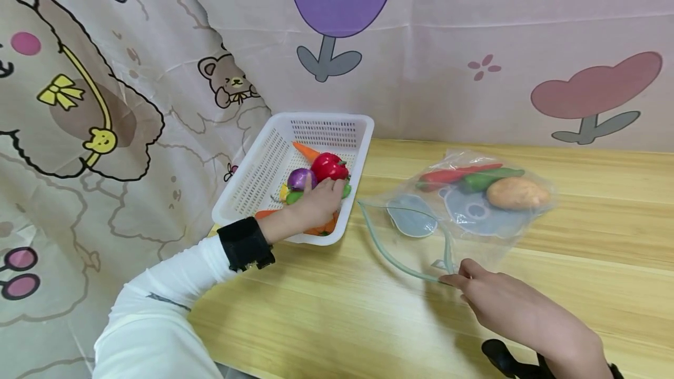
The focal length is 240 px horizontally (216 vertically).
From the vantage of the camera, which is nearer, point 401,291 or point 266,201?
point 401,291

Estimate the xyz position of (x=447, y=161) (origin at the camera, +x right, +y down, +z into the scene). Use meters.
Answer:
(0.248, -0.068, 0.526)

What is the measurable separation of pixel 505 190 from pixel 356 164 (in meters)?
0.282

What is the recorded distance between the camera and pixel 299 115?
61.3cm

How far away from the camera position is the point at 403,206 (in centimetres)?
49.1

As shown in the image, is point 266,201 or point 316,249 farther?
point 266,201

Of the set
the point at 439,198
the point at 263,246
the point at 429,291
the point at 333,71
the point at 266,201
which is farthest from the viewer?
the point at 266,201

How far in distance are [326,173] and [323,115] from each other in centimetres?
19.0

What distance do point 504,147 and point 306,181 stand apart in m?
0.473

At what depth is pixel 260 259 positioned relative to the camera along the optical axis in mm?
335

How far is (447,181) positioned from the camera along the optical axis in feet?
1.609

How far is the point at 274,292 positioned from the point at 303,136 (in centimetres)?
41.9

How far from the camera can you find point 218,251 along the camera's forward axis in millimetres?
300

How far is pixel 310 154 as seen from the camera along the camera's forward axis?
0.605 metres

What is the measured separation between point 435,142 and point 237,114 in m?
0.505

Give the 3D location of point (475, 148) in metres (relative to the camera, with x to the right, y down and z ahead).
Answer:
(0.330, -0.107, 0.560)

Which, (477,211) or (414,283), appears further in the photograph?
(477,211)

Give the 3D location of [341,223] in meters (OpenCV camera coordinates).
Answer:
(0.014, 0.065, 0.414)

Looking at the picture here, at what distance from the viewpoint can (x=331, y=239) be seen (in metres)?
0.406

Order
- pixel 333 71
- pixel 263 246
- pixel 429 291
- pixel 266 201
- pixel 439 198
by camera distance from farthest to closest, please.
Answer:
pixel 266 201 → pixel 439 198 → pixel 333 71 → pixel 429 291 → pixel 263 246

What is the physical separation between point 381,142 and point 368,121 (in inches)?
4.21

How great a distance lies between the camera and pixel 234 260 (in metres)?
0.310

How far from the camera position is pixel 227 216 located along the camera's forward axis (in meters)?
0.486
